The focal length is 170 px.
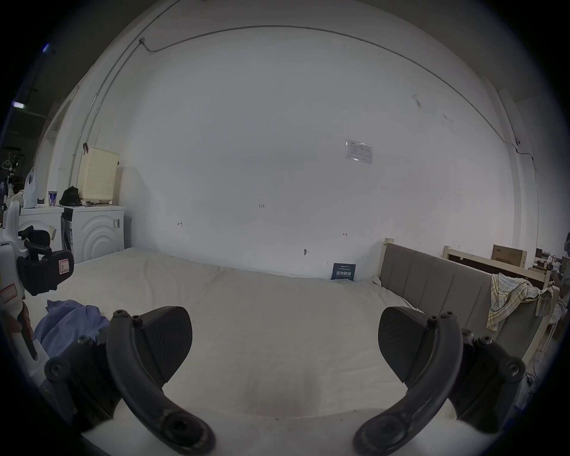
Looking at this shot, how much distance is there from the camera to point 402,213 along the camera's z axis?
1163 mm

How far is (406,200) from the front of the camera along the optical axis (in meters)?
1.16

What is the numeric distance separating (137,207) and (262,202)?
120.5cm

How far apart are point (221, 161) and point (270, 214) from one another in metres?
0.55

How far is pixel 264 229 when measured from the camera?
1.17m

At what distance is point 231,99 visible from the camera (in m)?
1.09

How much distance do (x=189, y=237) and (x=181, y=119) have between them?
104.0 centimetres

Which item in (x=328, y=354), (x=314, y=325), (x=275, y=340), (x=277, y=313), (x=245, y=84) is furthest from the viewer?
(x=245, y=84)

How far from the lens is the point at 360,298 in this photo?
817 millimetres

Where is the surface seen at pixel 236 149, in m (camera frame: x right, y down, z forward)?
(-0.360, -0.579, 1.126)

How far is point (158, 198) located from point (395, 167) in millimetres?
1980

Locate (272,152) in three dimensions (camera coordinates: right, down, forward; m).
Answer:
(-0.088, -0.541, 1.129)

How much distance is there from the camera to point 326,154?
113.1 centimetres

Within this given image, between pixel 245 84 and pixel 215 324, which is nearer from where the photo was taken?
pixel 215 324

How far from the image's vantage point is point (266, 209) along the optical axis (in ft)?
3.80

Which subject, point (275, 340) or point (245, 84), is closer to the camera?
point (275, 340)

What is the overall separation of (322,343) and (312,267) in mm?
723

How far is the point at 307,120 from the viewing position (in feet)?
3.64

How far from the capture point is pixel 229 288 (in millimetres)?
810

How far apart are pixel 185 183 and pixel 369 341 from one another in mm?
1480

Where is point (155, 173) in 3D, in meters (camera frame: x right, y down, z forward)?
(-1.122, -0.479, 1.134)

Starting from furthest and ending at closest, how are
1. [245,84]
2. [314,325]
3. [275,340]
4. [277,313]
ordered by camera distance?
[245,84] > [277,313] > [314,325] > [275,340]
